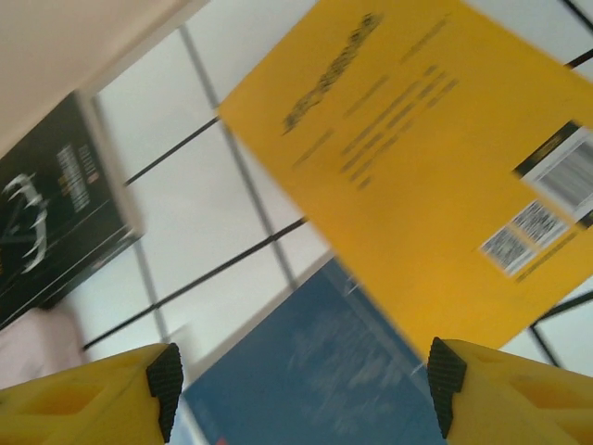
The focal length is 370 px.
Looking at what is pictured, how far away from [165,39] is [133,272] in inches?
7.41

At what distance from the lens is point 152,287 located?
0.256 meters

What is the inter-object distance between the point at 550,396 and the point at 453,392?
1.8 centimetres

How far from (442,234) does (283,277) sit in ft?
0.309

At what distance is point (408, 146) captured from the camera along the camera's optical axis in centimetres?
18.9

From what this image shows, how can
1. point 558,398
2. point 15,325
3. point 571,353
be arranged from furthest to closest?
point 15,325 > point 571,353 > point 558,398

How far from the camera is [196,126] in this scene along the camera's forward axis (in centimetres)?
26.7

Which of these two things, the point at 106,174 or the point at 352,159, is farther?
the point at 106,174

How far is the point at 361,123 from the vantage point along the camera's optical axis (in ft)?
0.660

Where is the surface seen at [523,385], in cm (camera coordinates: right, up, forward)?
(4.3, -3.0, 6.9)

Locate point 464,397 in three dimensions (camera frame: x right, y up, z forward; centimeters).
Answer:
(3.4, -3.5, 7.4)

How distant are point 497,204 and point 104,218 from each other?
0.253 m

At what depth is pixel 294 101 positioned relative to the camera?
0.722ft

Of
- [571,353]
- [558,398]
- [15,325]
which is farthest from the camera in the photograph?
[15,325]

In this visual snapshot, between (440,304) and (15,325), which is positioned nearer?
(440,304)

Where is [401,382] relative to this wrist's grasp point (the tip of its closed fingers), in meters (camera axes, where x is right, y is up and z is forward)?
(0.049, -0.041, 0.083)

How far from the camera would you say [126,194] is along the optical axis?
27.9cm

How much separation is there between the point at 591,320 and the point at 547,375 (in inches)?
4.89

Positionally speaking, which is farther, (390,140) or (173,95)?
(173,95)

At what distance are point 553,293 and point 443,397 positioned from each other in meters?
0.103

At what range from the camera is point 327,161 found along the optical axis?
20.5 centimetres

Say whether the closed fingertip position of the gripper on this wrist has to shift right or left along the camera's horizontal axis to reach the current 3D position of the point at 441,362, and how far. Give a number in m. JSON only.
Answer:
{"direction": "right", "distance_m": 0.032}

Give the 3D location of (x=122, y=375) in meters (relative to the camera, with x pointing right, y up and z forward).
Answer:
(-0.035, -0.030, 0.073)

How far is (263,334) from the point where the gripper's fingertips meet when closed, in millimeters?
119

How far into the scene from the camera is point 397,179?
0.188 m

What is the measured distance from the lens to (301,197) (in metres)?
0.208

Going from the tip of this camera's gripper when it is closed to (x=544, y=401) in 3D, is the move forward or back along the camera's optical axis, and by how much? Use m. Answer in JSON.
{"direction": "back", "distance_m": 0.023}
